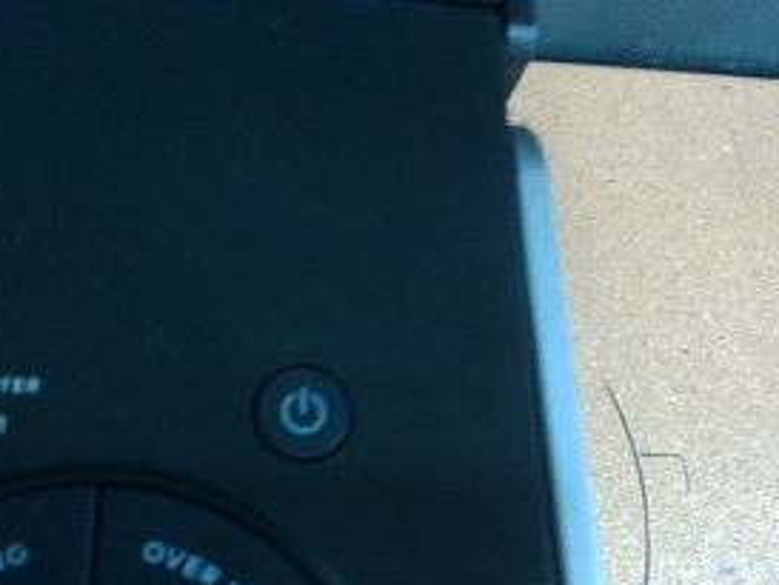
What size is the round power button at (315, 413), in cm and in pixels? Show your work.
Real span ≈ 1.1 cm
Endpoints: (258, 413), (349, 413)
Span in pixels = 349 - 258 = 91 px
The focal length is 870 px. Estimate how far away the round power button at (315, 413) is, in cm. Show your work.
Depth = focal length * real span / span in pixels = 870 * 1.1 / 91 = 10.5 cm
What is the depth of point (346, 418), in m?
0.11
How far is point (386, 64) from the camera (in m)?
0.13
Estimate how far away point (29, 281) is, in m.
0.11
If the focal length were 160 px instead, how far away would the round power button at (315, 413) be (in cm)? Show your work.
Depth = focal length * real span / span in pixels = 160 * 1.1 / 91 = 1.9 cm
